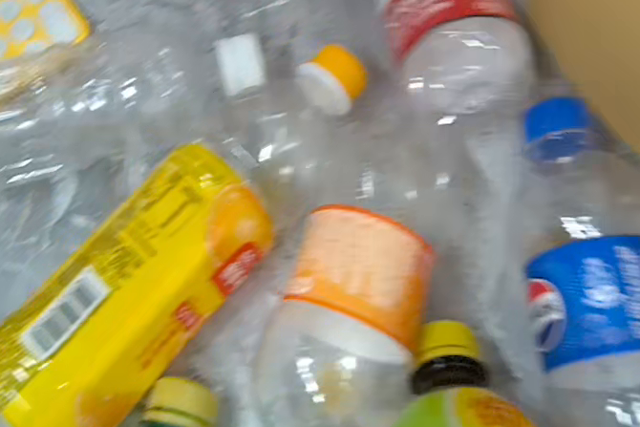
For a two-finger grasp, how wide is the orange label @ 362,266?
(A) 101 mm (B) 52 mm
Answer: B
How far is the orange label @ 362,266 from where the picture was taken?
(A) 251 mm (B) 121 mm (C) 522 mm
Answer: A
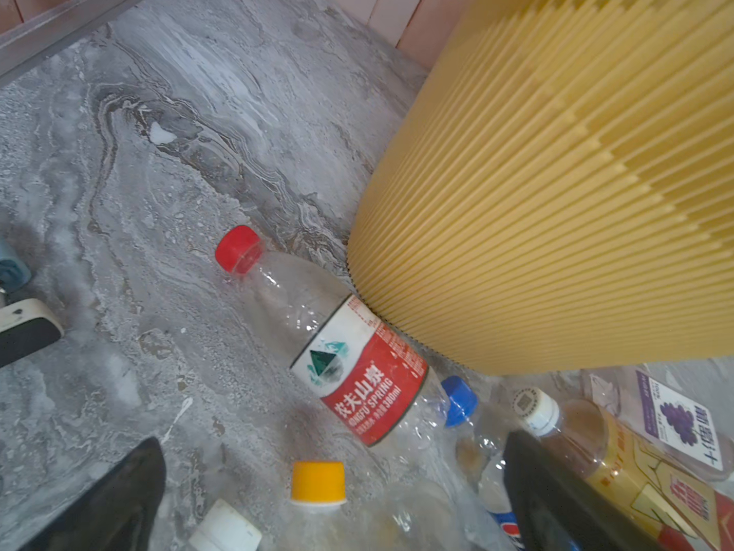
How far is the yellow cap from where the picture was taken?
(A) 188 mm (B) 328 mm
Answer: A
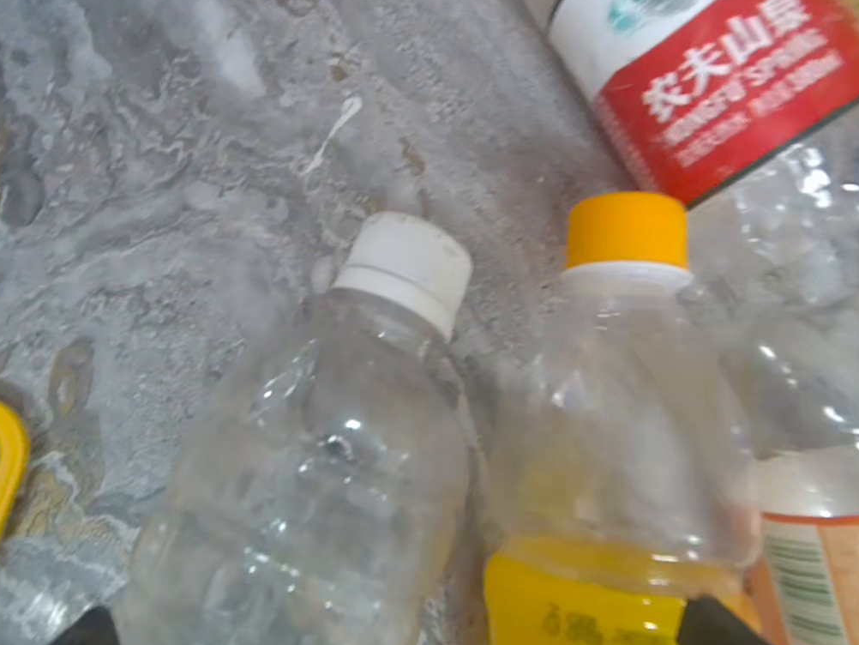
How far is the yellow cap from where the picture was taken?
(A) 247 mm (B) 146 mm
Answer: B
